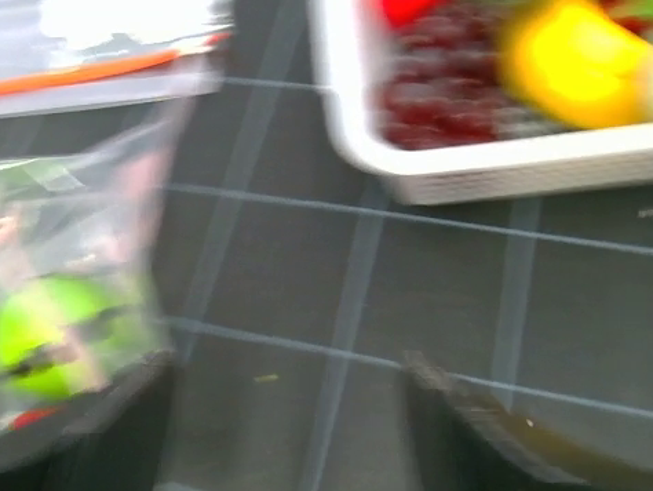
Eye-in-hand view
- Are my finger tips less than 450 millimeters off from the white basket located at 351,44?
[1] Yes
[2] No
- [1] Yes
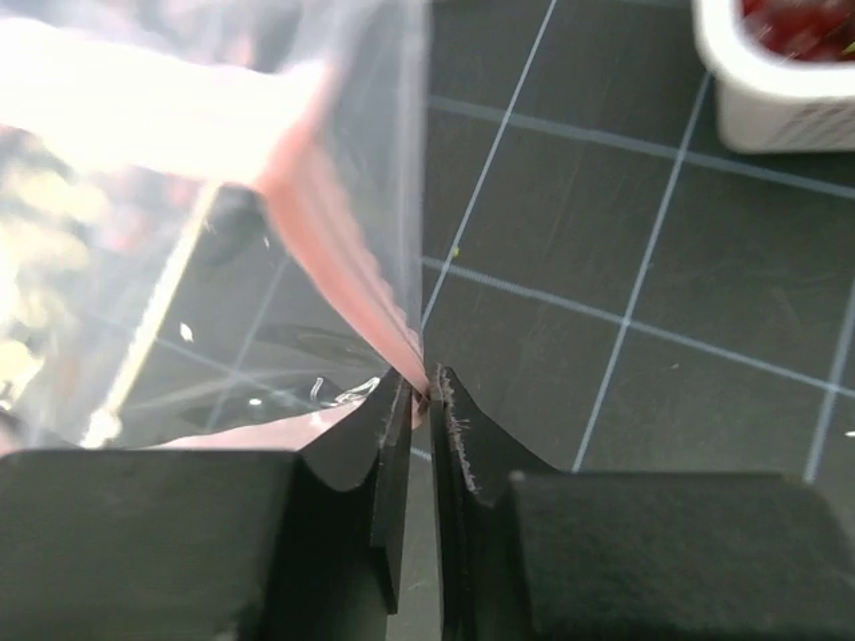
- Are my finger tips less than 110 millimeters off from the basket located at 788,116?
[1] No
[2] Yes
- [1] No
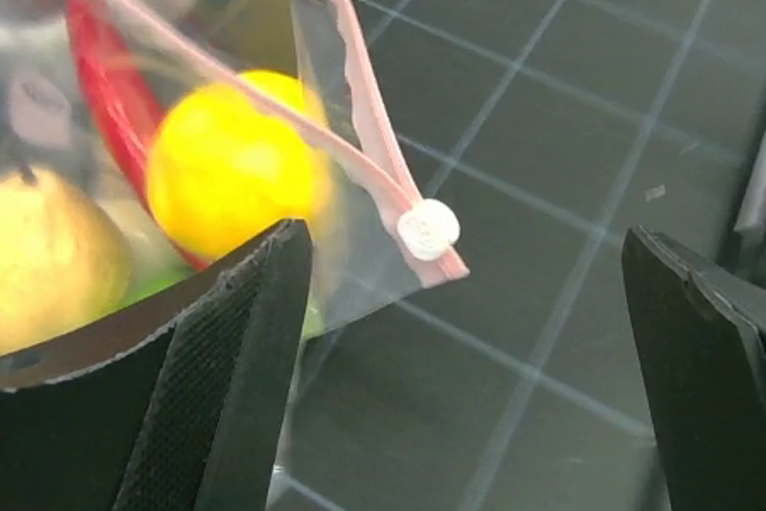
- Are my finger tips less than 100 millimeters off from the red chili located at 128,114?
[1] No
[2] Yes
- [1] No
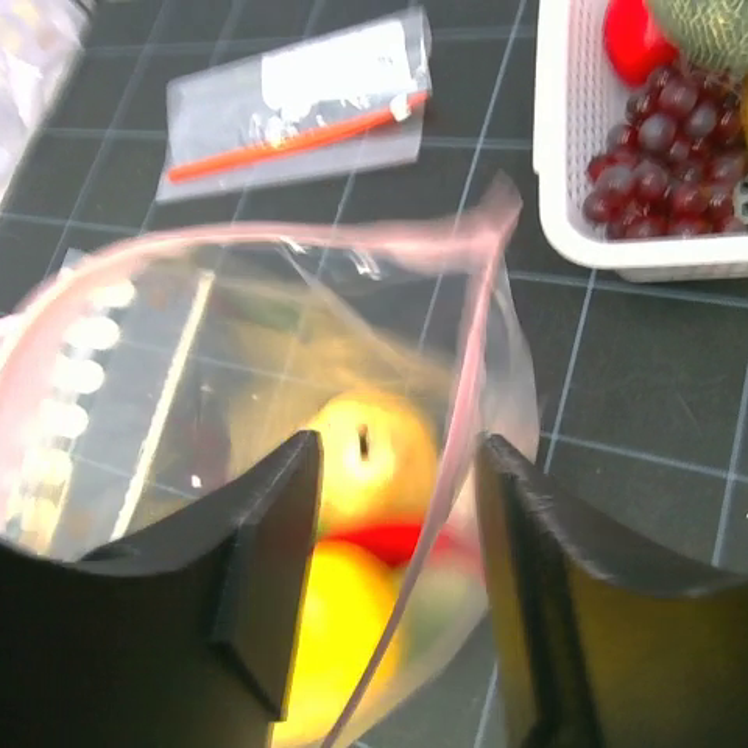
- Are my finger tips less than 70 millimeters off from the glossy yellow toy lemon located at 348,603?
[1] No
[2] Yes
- [1] No
